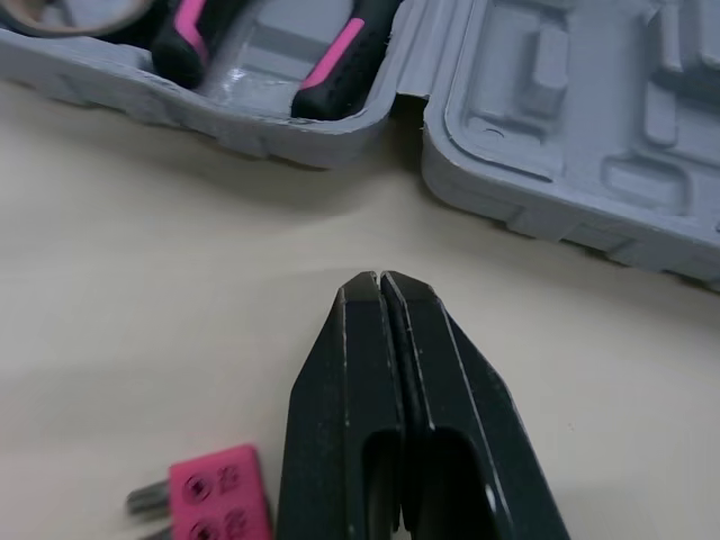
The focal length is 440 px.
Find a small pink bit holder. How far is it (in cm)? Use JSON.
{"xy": [219, 495], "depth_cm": 8.1}
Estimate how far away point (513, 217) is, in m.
0.108
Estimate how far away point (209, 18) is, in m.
0.114
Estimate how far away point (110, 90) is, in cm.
10.4
